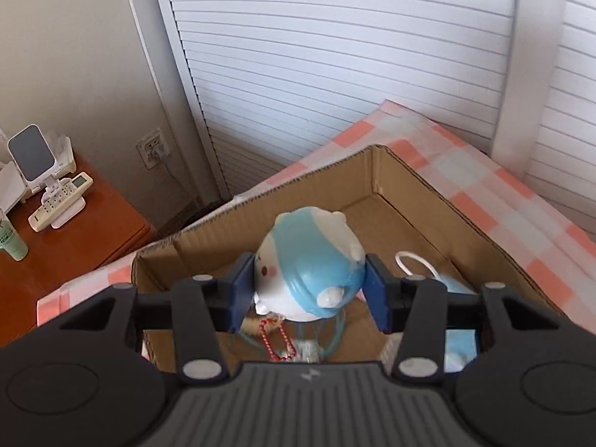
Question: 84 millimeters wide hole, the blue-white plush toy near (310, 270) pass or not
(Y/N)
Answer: Y

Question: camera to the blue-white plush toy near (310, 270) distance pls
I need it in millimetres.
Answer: 124

